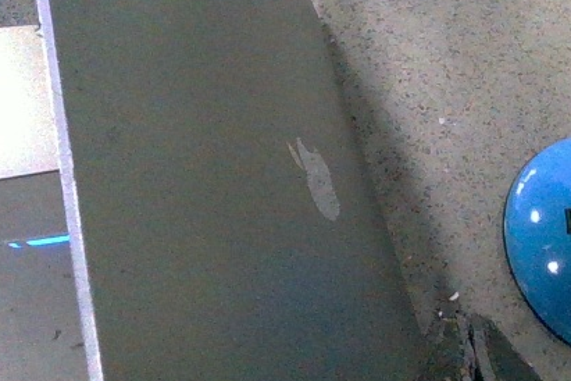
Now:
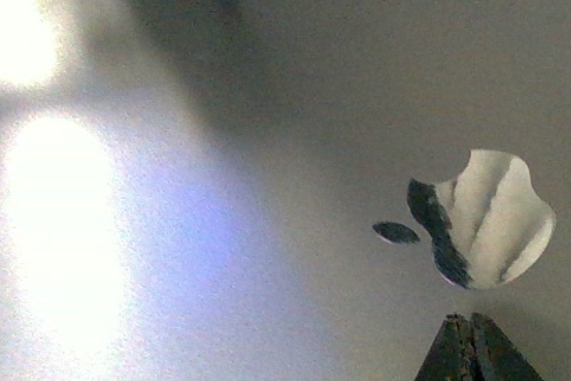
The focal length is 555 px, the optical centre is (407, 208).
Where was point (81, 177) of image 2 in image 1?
out of view
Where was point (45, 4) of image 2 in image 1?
out of view
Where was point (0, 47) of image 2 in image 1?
out of view
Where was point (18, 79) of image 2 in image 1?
out of view
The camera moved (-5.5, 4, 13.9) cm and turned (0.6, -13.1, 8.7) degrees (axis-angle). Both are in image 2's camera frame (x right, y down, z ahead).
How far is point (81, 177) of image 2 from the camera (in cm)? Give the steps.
In image 1: out of view, so can't triangulate
Depth by eye ≈ 11.4 cm
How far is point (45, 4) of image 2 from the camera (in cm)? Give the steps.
In image 1: out of view, so can't triangulate
Depth by eye ≈ 13.3 cm
